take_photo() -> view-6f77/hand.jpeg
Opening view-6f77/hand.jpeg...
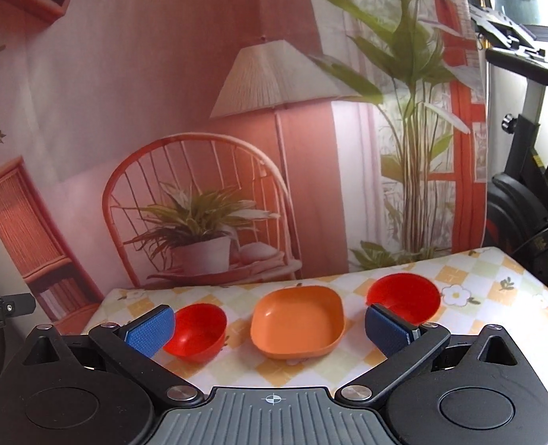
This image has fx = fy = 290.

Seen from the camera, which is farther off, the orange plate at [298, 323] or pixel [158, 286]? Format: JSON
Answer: {"result": "pixel [158, 286]"}
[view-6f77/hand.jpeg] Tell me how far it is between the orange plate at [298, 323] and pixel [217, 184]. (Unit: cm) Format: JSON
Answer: {"result_cm": 30.8}
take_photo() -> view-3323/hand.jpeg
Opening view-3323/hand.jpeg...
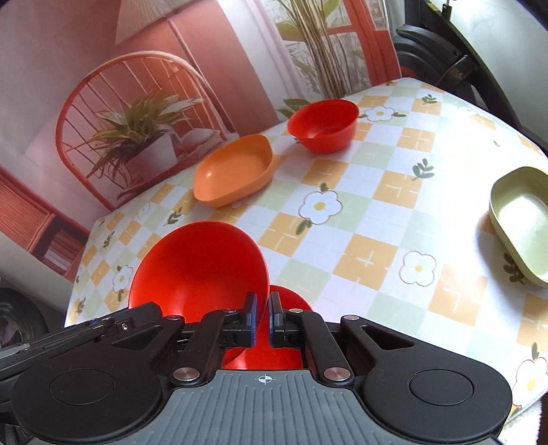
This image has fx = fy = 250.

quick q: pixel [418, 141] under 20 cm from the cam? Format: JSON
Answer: {"result": false}
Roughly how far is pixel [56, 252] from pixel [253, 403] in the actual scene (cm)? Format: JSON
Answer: {"result_cm": 88.7}
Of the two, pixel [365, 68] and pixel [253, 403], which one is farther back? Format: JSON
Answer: {"result": "pixel [365, 68]"}
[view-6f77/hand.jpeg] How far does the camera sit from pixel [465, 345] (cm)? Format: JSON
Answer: {"result_cm": 7.5}
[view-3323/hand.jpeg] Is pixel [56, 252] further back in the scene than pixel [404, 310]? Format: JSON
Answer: {"result": true}
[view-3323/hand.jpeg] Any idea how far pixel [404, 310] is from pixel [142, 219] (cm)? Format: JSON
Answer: {"result_cm": 50.1}
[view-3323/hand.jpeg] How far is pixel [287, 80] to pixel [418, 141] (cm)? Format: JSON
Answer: {"result_cm": 37.1}
